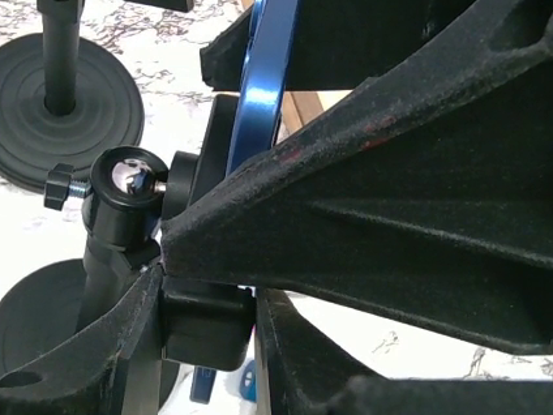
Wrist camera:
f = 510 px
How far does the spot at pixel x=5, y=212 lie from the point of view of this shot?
30.8 centimeters
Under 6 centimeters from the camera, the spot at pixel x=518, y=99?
No
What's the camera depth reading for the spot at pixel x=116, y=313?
10.4 centimeters
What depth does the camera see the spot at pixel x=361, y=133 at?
8.0 centimeters
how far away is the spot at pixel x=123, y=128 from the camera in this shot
33.9 centimeters
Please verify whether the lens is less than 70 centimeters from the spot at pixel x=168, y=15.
Yes
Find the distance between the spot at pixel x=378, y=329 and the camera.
39.4 centimeters
